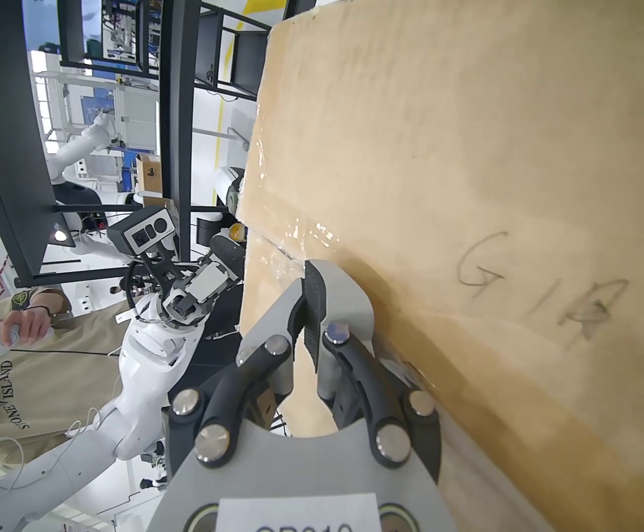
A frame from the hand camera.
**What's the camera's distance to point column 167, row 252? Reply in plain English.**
In camera coordinates, point column 167, row 252 has a depth of 0.311 metres.

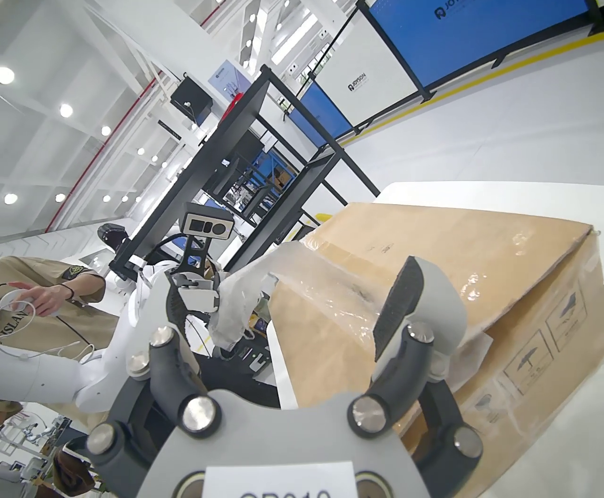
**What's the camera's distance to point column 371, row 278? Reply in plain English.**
In camera coordinates, point column 371, row 278 has a depth of 0.220 metres.

